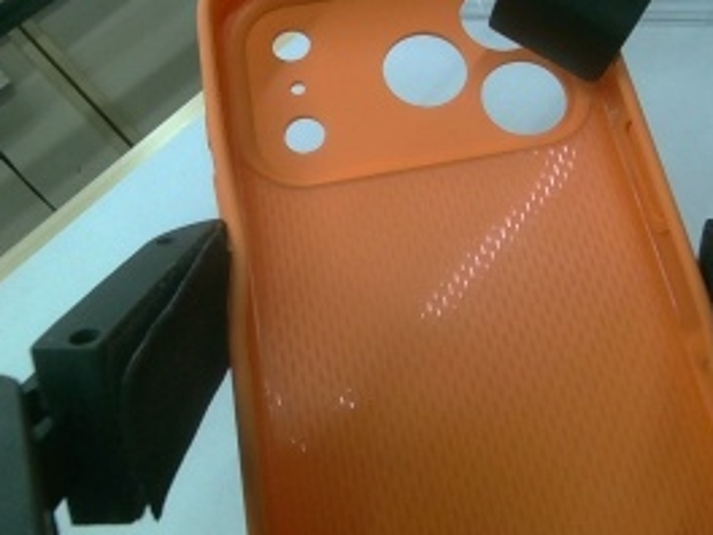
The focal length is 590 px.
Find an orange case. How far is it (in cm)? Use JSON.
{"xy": [473, 344], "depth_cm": 9.2}
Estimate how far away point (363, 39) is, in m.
0.11
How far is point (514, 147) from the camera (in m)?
0.10
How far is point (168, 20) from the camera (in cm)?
144.8
